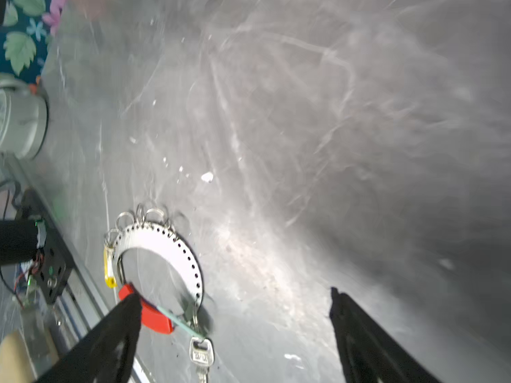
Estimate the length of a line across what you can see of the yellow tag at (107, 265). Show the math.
Physical size ~ 4.8 cm
Edges: (104, 247), (112, 288)
Size in the image = sqrt((112 - 104)**2 + (288 - 247)**2) = 42 px
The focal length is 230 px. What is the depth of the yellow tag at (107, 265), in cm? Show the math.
Distance from the camera = focal length * physical size / size in the image = 230 * 4.8 / 42 = 26.3 cm
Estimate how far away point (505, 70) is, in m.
0.124
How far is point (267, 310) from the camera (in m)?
0.174
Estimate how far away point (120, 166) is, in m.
0.289
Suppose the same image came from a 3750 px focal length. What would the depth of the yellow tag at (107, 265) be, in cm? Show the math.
Distance from the camera = focal length * physical size / size in the image = 3750 * 4.8 / 42 = 428.6 cm
